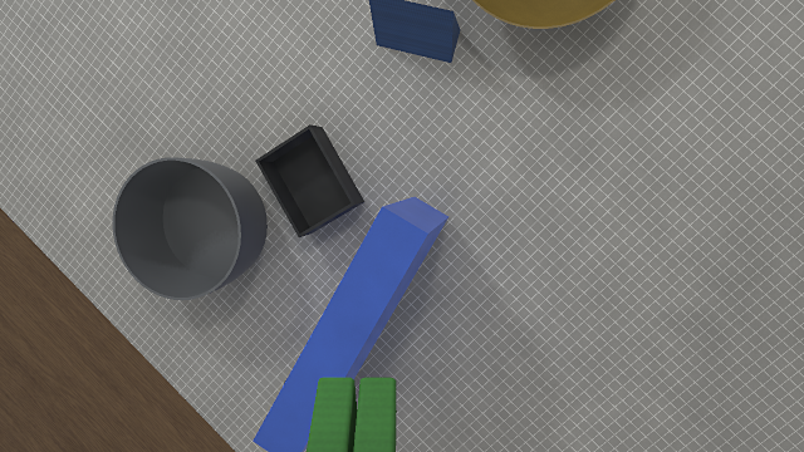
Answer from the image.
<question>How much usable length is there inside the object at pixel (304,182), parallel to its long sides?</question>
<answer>7.4 cm</answer>
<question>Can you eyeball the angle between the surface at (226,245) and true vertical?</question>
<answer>90°</answer>
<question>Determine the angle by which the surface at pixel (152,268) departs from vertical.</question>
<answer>4°</answer>
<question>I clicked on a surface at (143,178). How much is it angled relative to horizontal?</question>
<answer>88°</answer>
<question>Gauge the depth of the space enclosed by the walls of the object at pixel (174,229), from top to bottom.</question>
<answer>5.9 cm</answer>
